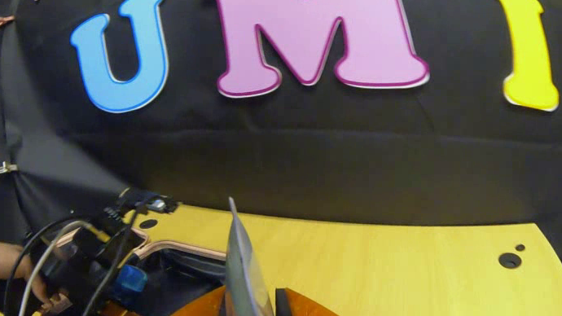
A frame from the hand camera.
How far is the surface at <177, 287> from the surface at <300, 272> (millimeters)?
About 221 mm apart.
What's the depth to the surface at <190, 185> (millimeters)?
Approximately 629 mm.
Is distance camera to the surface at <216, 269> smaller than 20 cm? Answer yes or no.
No.
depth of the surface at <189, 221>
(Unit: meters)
I'd say 0.631 m.
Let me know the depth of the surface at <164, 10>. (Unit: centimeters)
I'd estimate 39.6 cm.
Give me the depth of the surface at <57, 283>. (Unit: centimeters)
15.6 cm, roughly.
